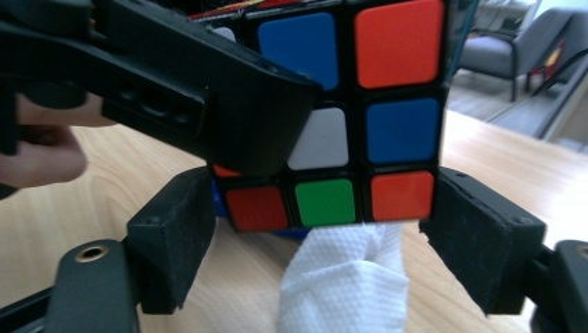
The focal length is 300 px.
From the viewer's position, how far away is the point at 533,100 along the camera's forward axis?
276.7cm

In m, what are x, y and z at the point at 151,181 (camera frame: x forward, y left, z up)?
(0.264, 0.124, -0.013)

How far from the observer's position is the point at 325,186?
9.1cm

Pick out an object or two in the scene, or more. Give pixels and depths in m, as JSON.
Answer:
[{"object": "white paper tissue", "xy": [347, 285], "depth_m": 0.146}]

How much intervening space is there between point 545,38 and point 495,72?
1.941 feet

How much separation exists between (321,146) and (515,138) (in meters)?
0.434

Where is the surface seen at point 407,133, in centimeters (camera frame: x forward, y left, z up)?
(8.4, -3.2, 0.9)

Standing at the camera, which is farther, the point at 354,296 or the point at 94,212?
the point at 94,212

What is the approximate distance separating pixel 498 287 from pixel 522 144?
392mm

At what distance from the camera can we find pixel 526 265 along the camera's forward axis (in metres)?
0.078

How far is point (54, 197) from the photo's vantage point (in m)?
0.237

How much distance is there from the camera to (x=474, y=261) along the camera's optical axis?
8.8cm

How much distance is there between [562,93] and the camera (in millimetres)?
1296

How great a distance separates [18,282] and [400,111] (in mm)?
225

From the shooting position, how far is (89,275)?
66mm

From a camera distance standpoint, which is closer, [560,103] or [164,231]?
[164,231]

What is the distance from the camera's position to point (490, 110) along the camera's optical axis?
8.034 feet

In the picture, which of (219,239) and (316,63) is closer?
(316,63)
